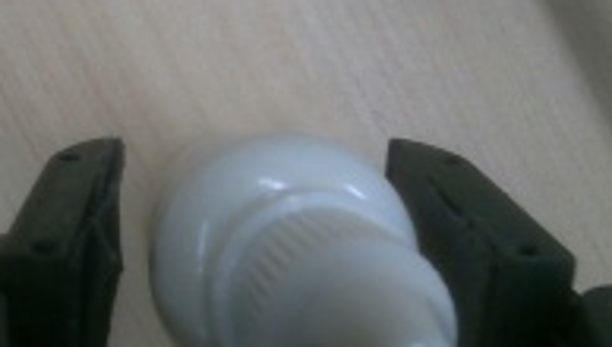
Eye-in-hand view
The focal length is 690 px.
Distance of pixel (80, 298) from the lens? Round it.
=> 3 inches.
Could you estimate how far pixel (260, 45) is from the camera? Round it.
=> 5 inches.
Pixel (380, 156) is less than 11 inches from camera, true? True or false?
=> True.
